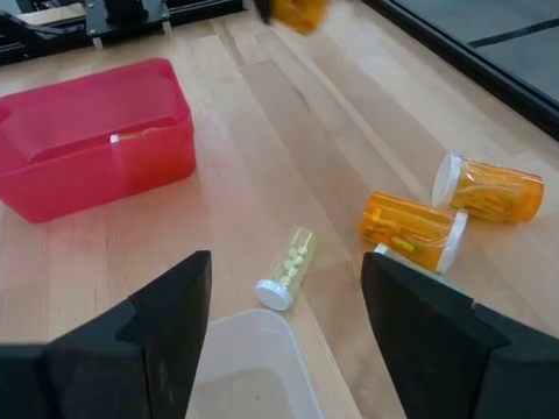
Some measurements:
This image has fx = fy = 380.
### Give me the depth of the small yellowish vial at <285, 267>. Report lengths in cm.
Approximately 28.3 cm.

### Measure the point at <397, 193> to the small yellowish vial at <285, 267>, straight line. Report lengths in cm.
~13.2 cm

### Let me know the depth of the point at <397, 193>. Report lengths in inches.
Its depth is about 13.6 in.

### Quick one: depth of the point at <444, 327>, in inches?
That's 2.8 in.

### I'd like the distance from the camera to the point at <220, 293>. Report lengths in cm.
Around 28.0 cm.

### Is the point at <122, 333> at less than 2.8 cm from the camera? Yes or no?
No.

